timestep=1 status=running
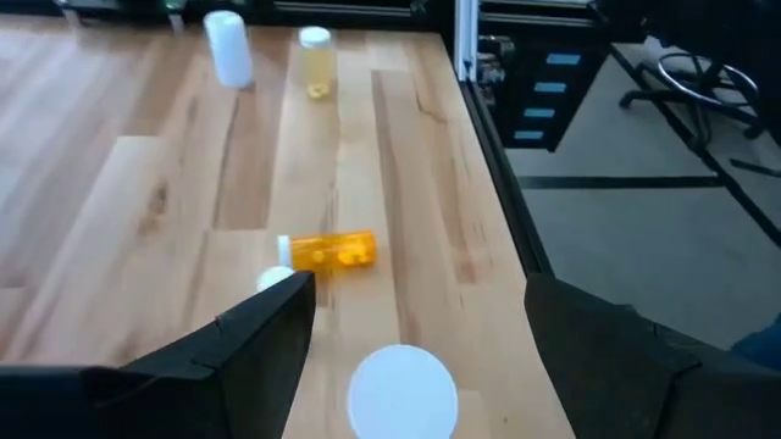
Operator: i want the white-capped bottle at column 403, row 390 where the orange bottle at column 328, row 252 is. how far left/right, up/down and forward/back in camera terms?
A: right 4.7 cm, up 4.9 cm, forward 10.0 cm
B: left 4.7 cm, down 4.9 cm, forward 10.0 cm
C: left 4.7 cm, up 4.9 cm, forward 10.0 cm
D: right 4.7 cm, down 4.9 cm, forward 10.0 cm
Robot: C
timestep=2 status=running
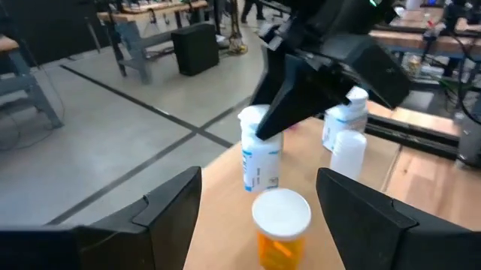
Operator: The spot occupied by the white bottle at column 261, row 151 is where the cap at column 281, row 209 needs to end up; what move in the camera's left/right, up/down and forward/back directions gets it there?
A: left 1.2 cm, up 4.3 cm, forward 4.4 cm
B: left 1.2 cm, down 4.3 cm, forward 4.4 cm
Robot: A
